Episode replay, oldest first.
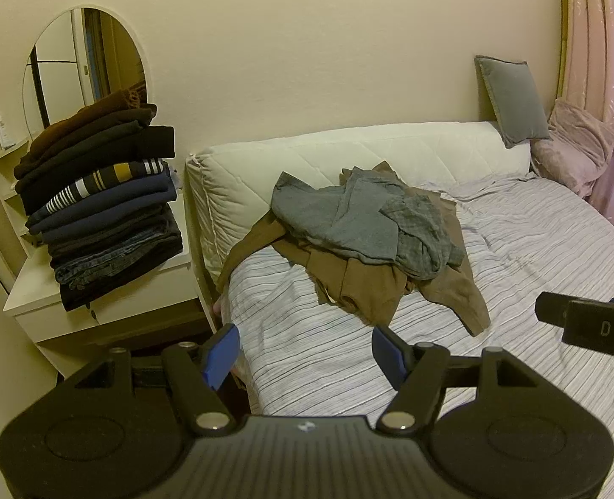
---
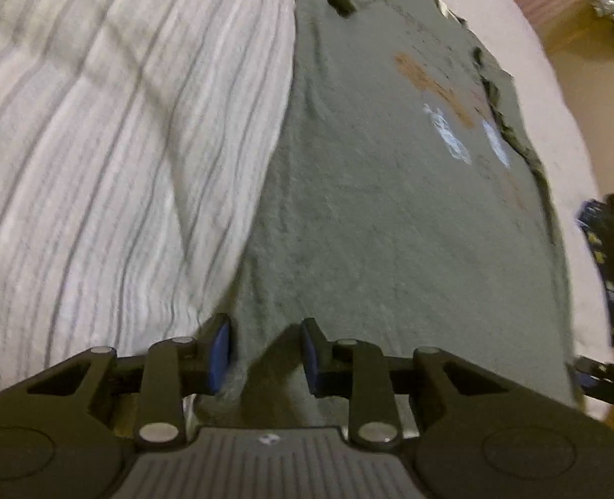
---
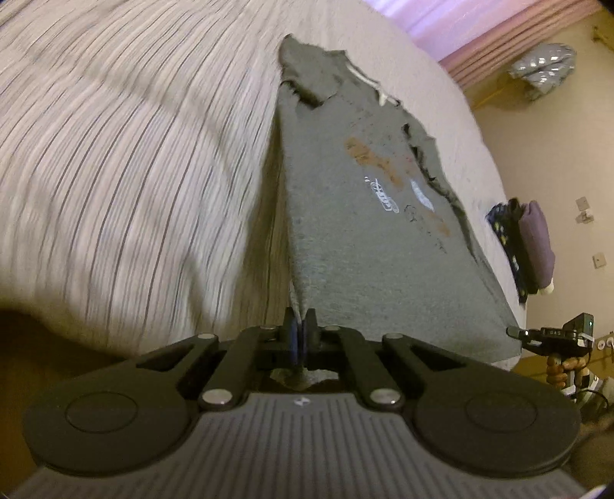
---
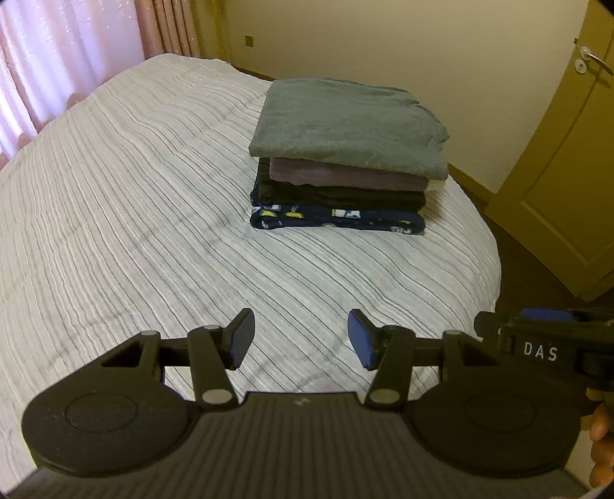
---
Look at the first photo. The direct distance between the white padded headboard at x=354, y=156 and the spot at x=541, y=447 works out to 921 mm.
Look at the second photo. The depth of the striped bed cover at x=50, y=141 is 124 mm.
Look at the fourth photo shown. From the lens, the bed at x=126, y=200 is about 541 mm away.
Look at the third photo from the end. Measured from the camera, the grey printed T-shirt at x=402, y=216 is 236 mm away.
